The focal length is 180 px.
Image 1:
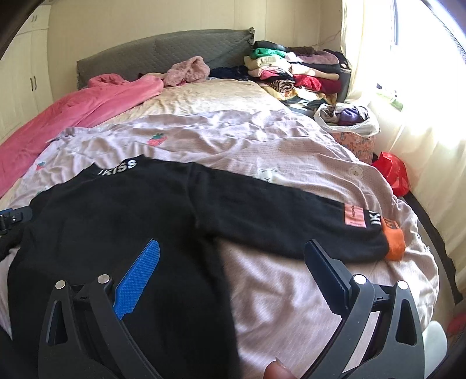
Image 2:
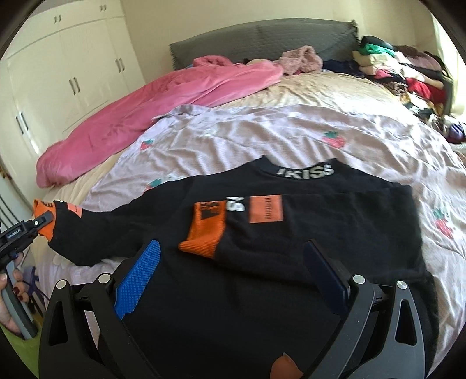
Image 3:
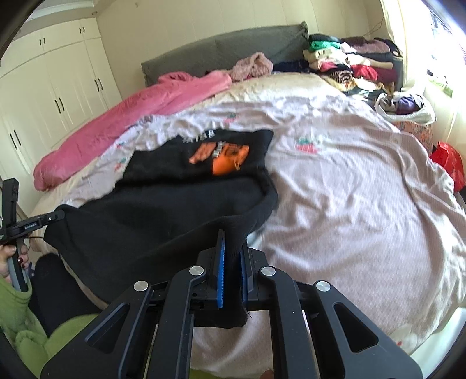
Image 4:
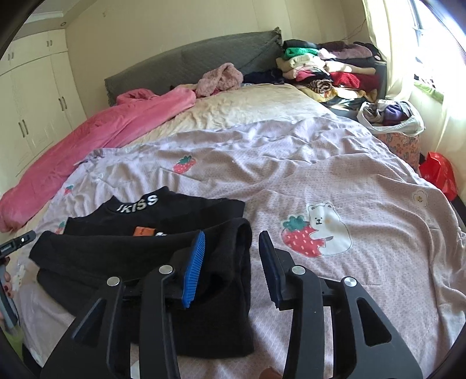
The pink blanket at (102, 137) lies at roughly 27.6 inches from the camera.
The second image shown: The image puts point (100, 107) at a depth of 63.7 inches.
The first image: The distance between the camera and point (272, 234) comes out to 8.3 inches.
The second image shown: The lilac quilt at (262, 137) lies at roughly 14.9 inches from the camera.
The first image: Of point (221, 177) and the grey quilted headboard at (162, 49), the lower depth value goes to point (221, 177).
